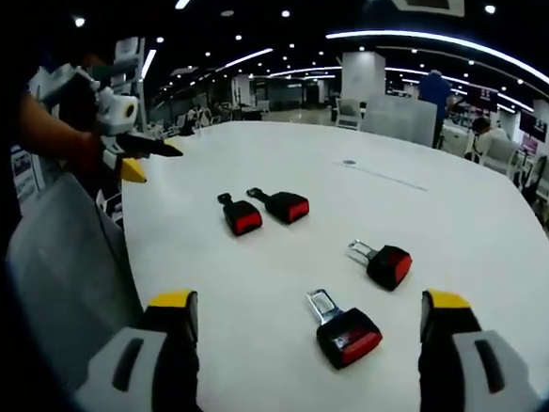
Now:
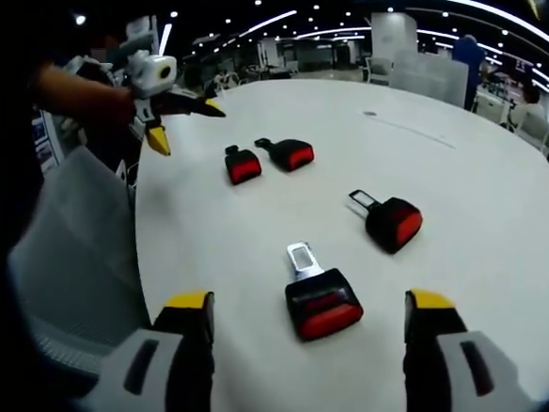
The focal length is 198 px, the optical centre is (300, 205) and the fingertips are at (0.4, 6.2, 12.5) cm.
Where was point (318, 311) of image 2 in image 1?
[350, 342]
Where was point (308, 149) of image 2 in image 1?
[305, 202]
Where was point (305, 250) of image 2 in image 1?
[324, 296]
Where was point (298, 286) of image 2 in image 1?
[328, 326]
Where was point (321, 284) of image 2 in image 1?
[347, 321]
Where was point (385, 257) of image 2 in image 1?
[387, 294]
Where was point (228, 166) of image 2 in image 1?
[230, 217]
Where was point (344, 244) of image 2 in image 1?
[351, 287]
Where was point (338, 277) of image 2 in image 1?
[359, 313]
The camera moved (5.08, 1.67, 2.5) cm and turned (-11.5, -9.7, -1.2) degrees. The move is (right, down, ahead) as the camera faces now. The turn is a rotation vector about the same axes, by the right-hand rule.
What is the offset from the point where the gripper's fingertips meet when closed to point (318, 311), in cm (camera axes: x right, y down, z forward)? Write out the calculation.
Match in image 1: (350, 342)
Lens distortion: too large to triangulate
Depth by eye ≈ 11.6 cm
Right of the camera ≈ 1.2 cm
Down from the camera ≈ 6.9 cm
From the fingertips = (right, down, depth) - fingertips = (1.2, 6.9, 11.6) - (0.4, 6.2, 12.5) = (0.8, 0.7, -0.9) cm
Between the fingers? yes
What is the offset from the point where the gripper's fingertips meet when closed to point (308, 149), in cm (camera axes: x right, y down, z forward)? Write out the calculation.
Match in image 1: (305, 202)
Lens distortion: small
With the camera's turn undone = (305, 202) rotated by (11.5, 9.7, 1.2) degrees = (340, 162)
Parallax in x = 340 - 308 = 32 px
Pixels from centre = 340 - 300 = 40 px
Depth = (focal length * move right - pixels from centre * move ahead) / parallax = (198 * 5.08 - 40 * 2.5) / 32 = (1005.84 - 100) / 32 = 905.84 / 32 = 28.3 cm
Right of the camera ≈ 1.2 cm
Down from the camera ≈ -8.3 cm
From the fingertips = (right, down, depth) - fingertips = (1.2, -8.3, 28.3) - (0.4, 6.2, 12.5) = (0.8, -14.5, 15.8) cm
Between the fingers? no
